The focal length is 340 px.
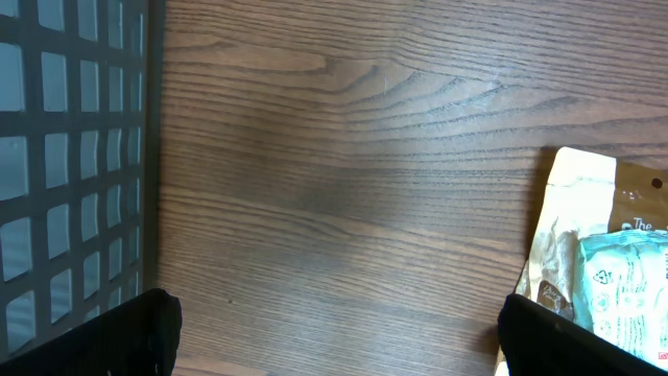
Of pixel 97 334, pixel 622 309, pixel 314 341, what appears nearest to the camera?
pixel 97 334

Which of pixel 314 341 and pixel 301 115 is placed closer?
pixel 301 115

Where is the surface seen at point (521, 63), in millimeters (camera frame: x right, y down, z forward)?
(136, -93, 246)

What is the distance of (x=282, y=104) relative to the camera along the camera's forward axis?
0.268 m

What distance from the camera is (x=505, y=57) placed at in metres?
0.247

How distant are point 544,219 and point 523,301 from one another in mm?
189

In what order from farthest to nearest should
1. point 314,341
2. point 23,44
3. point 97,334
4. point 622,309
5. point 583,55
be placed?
point 314,341
point 583,55
point 622,309
point 23,44
point 97,334

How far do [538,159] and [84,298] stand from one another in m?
0.321

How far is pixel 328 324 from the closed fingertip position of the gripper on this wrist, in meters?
0.226

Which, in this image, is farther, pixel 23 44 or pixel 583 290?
pixel 583 290

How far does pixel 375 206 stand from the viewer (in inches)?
10.95

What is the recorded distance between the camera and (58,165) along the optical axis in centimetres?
16.4

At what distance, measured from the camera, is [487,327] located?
0.291 meters

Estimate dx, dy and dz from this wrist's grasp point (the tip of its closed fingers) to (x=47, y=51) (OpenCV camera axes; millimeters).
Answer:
(-128, -95, 55)

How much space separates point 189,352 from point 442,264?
0.251m

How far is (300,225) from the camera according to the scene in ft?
0.942

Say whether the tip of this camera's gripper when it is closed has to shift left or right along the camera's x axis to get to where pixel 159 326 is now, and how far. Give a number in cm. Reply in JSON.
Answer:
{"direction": "left", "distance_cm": 4.5}

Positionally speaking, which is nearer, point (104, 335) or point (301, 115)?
point (104, 335)

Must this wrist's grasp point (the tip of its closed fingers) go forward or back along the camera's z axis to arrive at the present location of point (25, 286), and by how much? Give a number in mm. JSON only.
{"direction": "forward", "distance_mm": 60}

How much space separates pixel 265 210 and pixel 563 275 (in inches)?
9.08

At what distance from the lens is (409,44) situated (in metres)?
0.251

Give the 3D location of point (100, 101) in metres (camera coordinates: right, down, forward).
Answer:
(-0.133, -0.050, 0.190)

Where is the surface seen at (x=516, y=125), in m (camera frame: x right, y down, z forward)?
(0.137, -0.048, 0.256)

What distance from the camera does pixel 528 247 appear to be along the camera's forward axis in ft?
0.897

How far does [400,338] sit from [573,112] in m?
0.230

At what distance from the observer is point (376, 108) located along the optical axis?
26.2 centimetres

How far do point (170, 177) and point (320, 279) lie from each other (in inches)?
6.15
